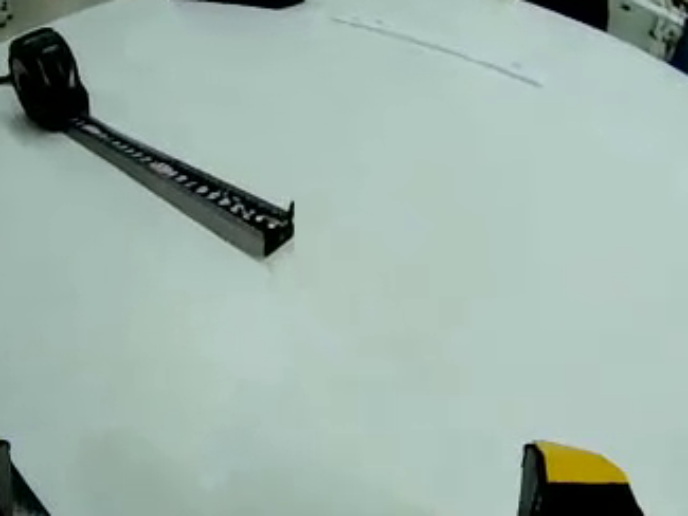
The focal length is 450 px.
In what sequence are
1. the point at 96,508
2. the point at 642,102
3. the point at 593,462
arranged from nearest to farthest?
1. the point at 593,462
2. the point at 96,508
3. the point at 642,102

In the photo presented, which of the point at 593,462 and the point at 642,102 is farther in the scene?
the point at 642,102

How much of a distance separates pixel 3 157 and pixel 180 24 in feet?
1.04

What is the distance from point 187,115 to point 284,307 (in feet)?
0.67

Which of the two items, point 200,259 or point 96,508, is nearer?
point 96,508

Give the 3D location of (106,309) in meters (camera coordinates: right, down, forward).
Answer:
(-0.117, 0.028, 0.200)

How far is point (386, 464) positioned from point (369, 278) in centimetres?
9.8

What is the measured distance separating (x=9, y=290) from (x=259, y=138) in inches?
7.87

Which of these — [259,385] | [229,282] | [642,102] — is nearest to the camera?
[259,385]

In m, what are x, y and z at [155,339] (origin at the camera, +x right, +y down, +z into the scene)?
(-0.086, 0.039, 0.193)

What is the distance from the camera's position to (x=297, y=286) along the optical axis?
22.4 cm

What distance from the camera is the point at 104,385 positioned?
0.565ft

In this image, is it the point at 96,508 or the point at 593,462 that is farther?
the point at 96,508

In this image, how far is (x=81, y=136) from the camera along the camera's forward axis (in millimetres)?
302

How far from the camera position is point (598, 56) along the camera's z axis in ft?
1.88

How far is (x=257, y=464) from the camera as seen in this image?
0.528ft

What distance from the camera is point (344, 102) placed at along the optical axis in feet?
1.18

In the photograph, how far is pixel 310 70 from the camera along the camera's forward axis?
40.2 centimetres

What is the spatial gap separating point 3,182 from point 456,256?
31.8 cm

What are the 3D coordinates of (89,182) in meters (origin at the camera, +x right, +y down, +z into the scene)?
(-0.172, -0.050, 0.267)

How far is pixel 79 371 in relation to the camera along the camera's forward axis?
17.5cm

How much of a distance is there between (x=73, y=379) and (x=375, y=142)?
0.827 feet

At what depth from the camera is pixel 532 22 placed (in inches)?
25.37
